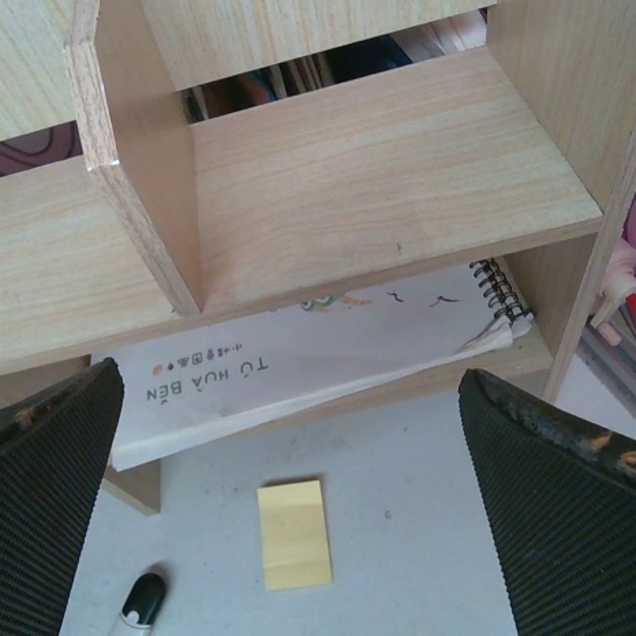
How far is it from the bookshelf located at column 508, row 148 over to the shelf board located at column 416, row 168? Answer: approximately 4.5 cm
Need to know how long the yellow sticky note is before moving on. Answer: approximately 7.6 cm
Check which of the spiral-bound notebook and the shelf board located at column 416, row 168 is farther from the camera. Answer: the spiral-bound notebook
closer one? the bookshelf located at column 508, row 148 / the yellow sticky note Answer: the bookshelf
